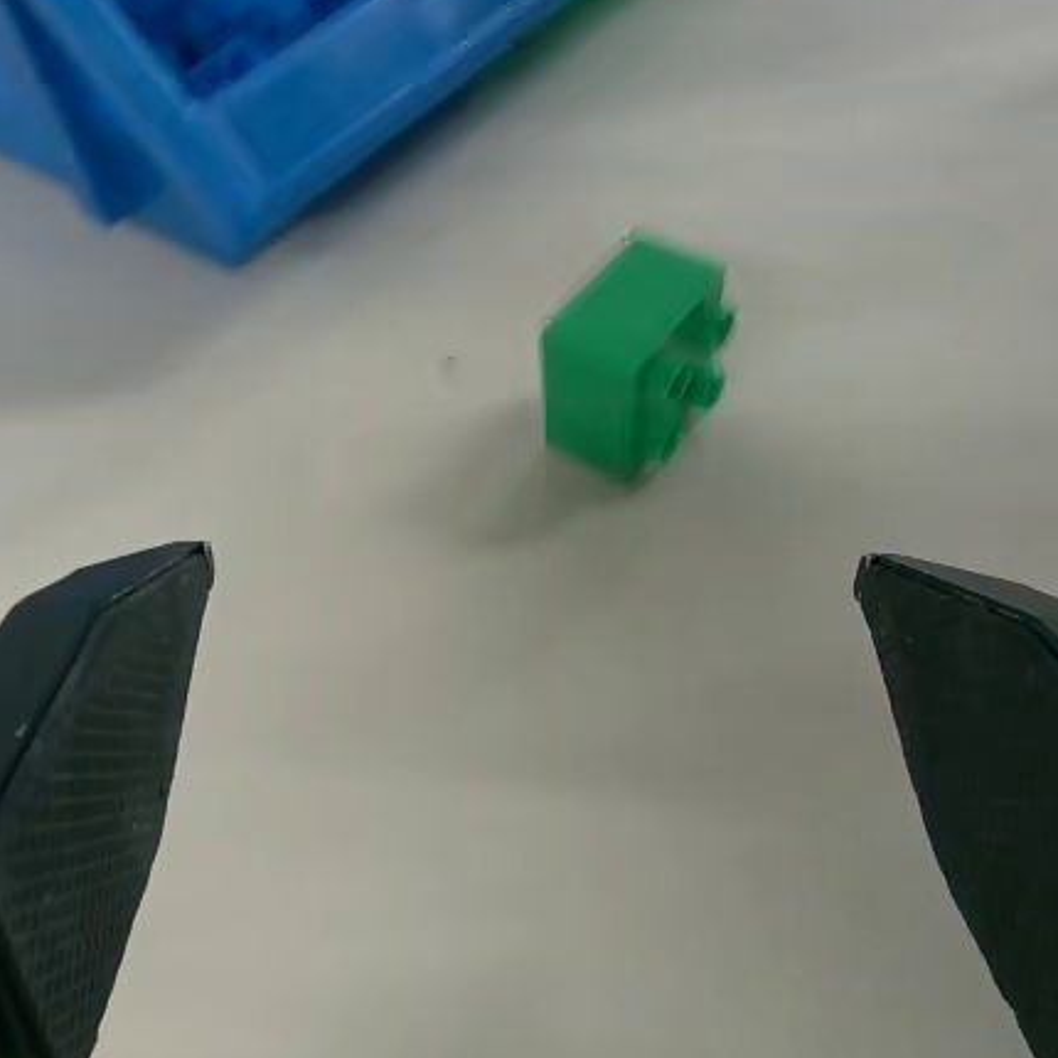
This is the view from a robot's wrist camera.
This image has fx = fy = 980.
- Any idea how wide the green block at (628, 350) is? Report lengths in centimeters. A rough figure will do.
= 4
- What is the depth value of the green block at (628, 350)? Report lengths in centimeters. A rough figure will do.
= 17
